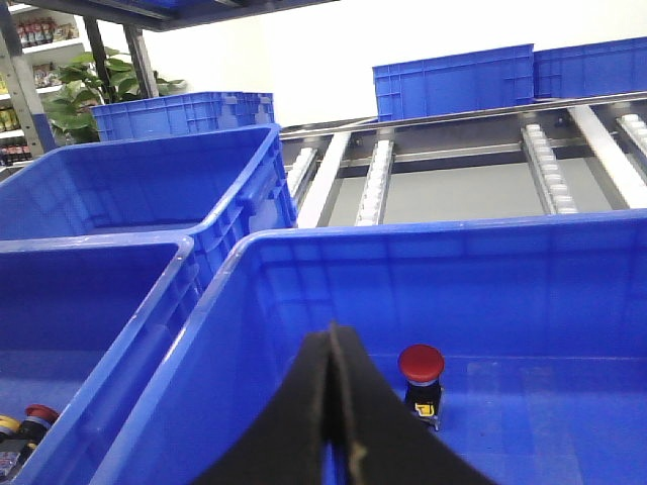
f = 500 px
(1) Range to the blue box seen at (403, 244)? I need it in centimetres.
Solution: Maybe 45.5 cm.
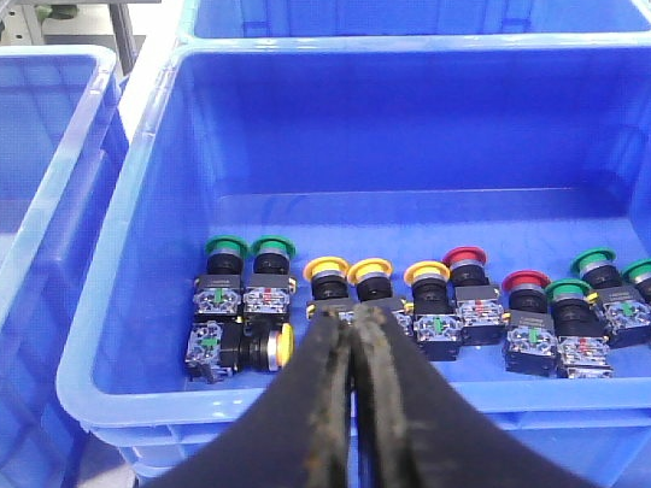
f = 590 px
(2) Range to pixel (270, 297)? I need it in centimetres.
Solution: Maybe 46.8 cm.
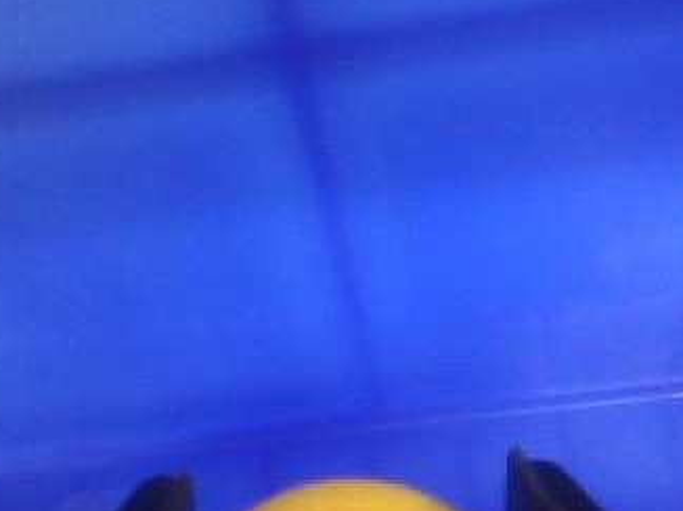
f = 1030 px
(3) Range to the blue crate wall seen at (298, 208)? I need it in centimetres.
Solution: Maybe 16.1 cm.
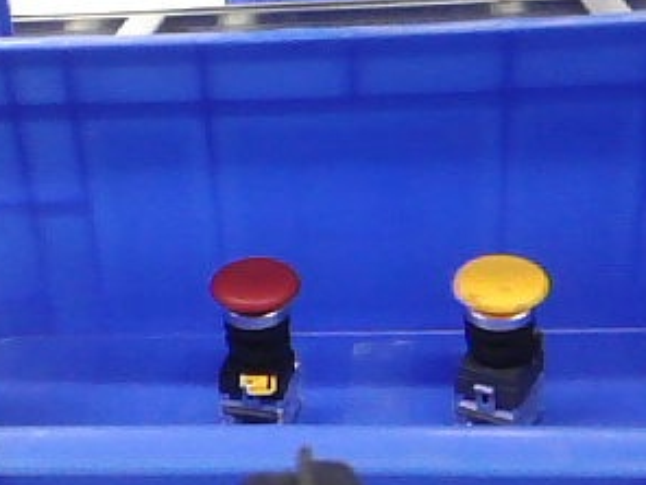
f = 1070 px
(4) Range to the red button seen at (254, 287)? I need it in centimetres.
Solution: Maybe 45.4 cm.
